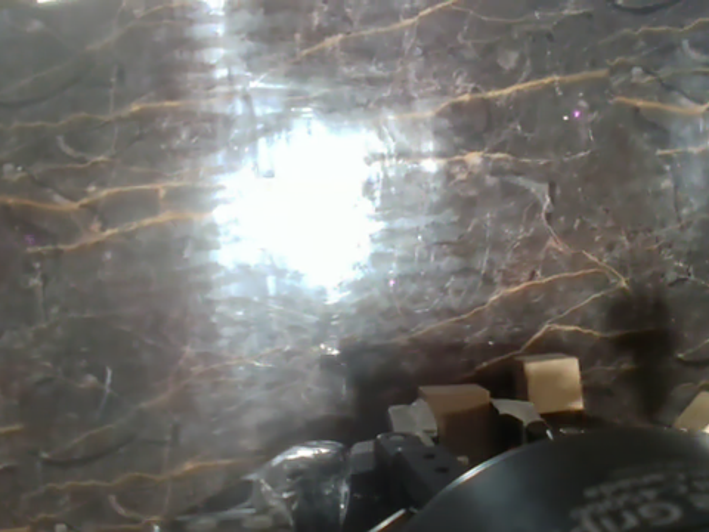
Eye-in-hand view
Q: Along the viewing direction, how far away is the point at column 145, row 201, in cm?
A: 27.0 cm, roughly.
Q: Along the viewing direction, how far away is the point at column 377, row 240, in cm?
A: 27.3 cm, roughly.
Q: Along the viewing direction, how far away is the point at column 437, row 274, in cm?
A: 27.3 cm, roughly.
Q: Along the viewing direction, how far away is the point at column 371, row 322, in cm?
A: 27.2 cm, roughly.
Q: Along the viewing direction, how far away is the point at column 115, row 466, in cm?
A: 26.6 cm, roughly.
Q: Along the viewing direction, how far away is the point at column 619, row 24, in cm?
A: 27.8 cm, roughly.
